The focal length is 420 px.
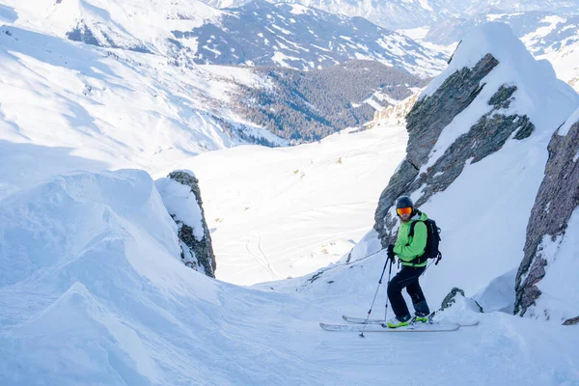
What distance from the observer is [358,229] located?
113ft

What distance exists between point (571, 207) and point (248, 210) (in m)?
48.1

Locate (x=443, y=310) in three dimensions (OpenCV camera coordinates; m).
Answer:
(3.41, 2.60, 9.32)

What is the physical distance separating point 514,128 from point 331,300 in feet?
32.6

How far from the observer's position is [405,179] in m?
20.3

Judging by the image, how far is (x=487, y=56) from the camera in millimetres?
18359

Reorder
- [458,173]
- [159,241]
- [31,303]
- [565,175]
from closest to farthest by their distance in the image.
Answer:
1. [31,303]
2. [565,175]
3. [159,241]
4. [458,173]

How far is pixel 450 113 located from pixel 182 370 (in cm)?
1748

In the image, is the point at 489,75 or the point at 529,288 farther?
the point at 489,75

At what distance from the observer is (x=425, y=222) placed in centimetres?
749

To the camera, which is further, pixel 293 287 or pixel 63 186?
pixel 293 287

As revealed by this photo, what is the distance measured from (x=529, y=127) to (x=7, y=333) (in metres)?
17.7

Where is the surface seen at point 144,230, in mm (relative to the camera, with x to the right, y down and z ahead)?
(-4435, 1135, 12859)

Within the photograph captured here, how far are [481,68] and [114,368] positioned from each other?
1898 cm

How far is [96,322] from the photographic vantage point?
4.25 m

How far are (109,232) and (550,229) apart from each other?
29.2ft

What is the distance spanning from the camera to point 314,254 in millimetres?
30766

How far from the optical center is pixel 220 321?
774 cm

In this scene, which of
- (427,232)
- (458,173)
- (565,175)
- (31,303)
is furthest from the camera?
(458,173)

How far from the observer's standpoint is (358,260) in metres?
19.1

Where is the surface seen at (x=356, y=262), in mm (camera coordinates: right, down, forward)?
(2954, 3081, 18547)

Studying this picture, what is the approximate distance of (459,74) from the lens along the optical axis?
18984 millimetres

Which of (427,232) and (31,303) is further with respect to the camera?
(427,232)
